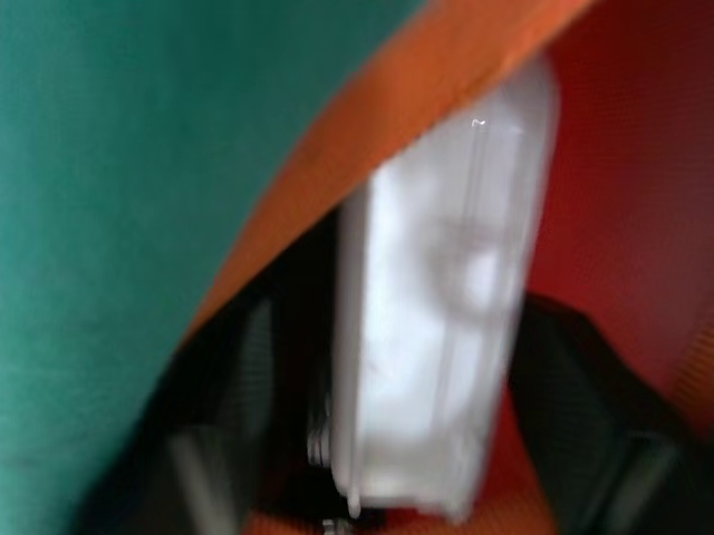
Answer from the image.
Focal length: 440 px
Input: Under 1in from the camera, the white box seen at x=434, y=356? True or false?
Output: False.
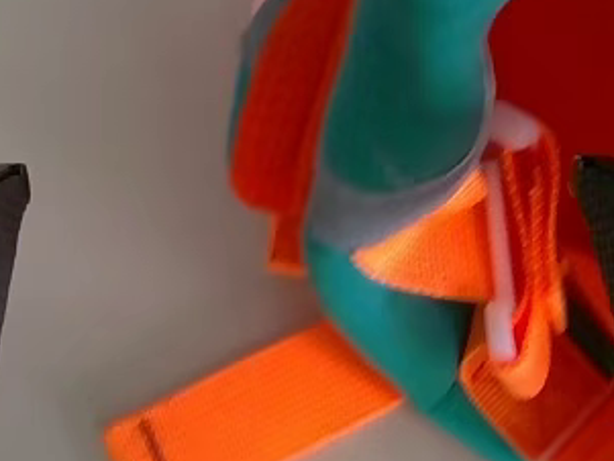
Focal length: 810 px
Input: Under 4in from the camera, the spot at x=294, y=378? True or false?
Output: False.
